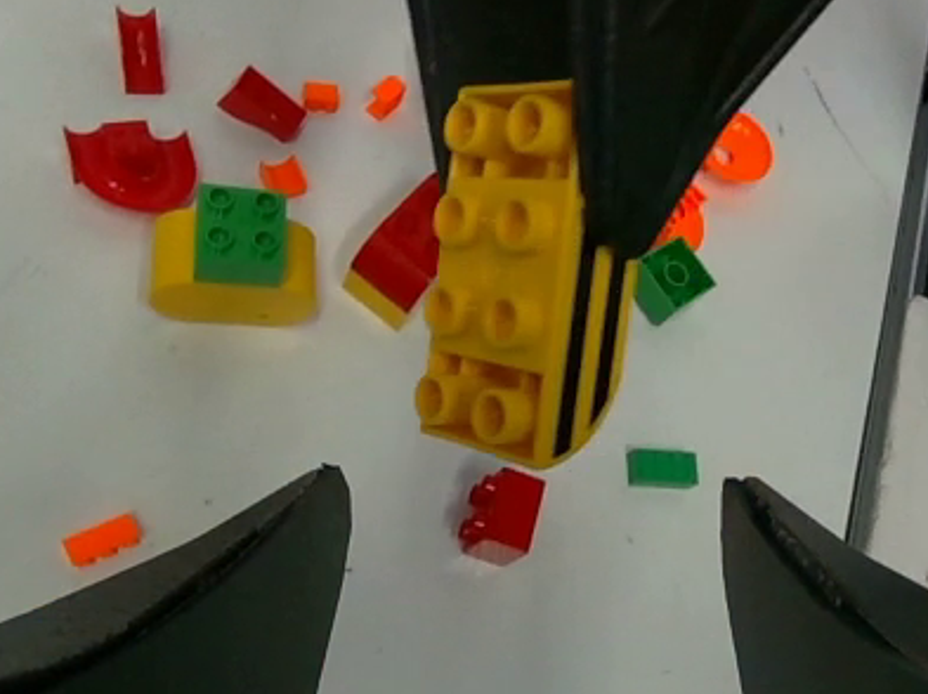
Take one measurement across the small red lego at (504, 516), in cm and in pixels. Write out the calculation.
Physical size: about 2.8 cm
Opposite edges: (470, 507), (534, 525)
Size in pixels = sqrt((534 - 470)^2 + (525 - 507)^2) = 66 px
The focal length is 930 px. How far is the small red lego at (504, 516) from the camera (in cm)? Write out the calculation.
Distance from the camera = focal length * physical size / size in pixels = 930 * 2.8 / 66 = 39.5 cm
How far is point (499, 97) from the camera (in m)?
0.159
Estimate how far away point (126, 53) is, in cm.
39.5
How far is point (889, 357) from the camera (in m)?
0.523
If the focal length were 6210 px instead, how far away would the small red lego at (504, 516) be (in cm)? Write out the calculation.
Distance from the camera = focal length * physical size / size in pixels = 6210 * 2.8 / 66 = 263.5 cm
